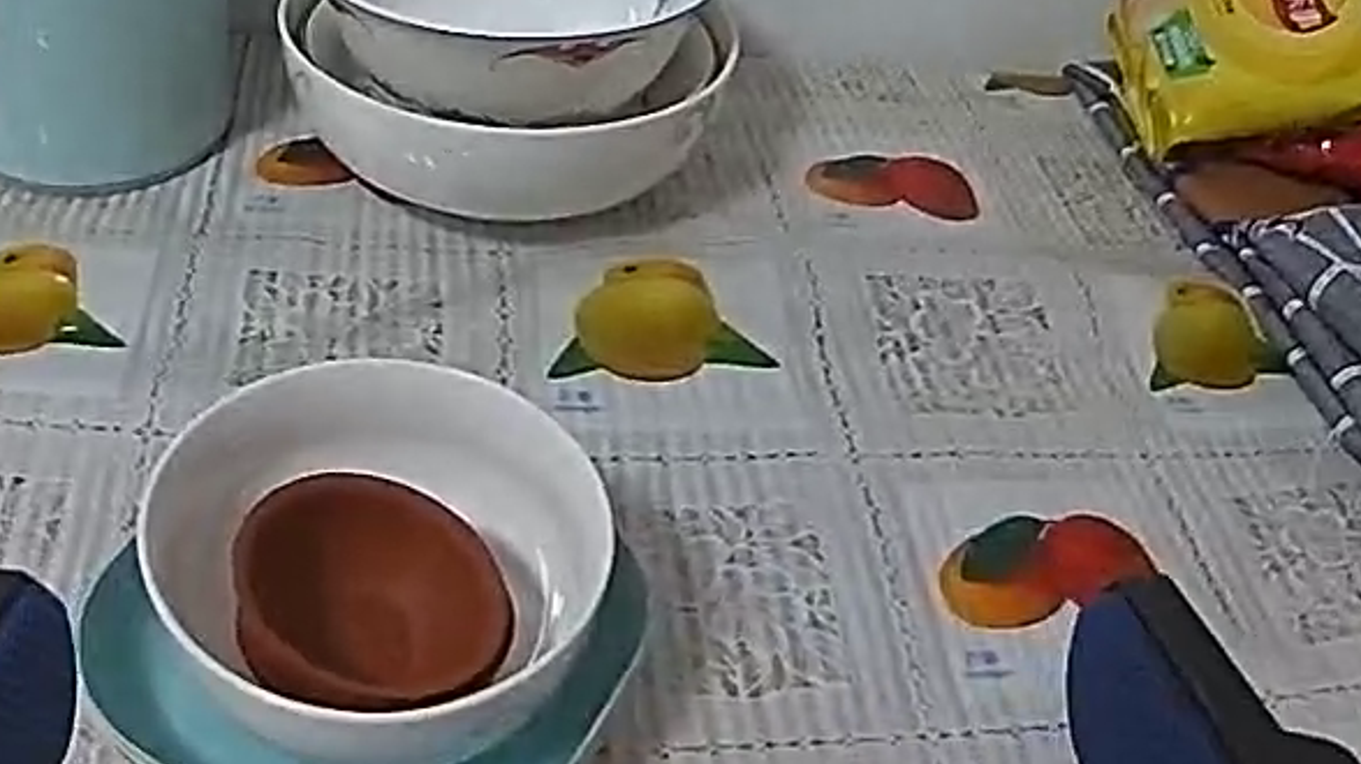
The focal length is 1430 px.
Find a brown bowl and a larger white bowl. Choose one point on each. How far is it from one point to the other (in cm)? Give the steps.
Brown bowl: pixel (369, 598), depth ≈ 35.8 cm
Larger white bowl: pixel (459, 170), depth ≈ 53.6 cm
Offset in the image plane ≈ 11.6 cm
Depth offset = 53.6 − 35.8 = 17.8 cm
Distance = √(offset in the image plane² + depth offset²) = √(11.6² + 17.8²) = 21.2 cm
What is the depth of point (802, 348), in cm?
53.7
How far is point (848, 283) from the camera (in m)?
0.557
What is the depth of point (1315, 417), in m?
0.529
